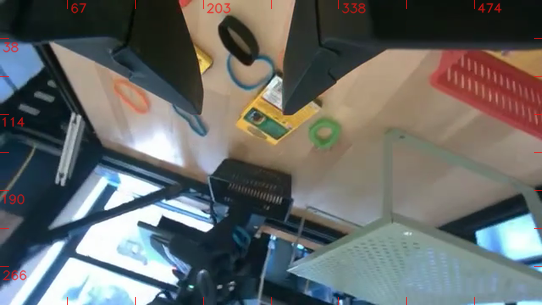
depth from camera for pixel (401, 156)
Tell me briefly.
38.5 centimetres or so.
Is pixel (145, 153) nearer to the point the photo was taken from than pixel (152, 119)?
No
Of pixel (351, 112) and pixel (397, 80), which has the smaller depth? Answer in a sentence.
It looks like pixel (397, 80) is nearer.
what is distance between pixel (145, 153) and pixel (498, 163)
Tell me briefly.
Roughly 61.9 centimetres.
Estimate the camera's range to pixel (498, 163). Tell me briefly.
Around 34.6 centimetres.
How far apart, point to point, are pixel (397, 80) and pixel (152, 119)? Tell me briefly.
Just about 39.3 centimetres.
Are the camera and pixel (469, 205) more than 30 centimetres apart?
Yes
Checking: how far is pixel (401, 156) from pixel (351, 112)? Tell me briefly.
roughly 10.8 centimetres
